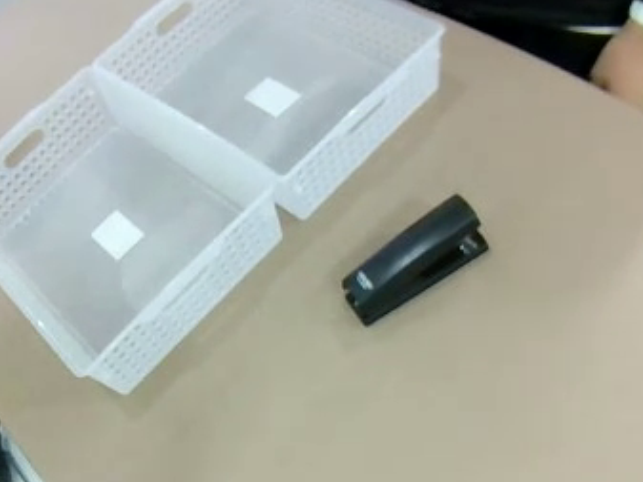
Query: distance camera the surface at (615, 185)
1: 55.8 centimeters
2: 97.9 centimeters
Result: 1
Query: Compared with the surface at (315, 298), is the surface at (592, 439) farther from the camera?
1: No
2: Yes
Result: 1
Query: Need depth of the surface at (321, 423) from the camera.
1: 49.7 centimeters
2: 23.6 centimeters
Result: 1
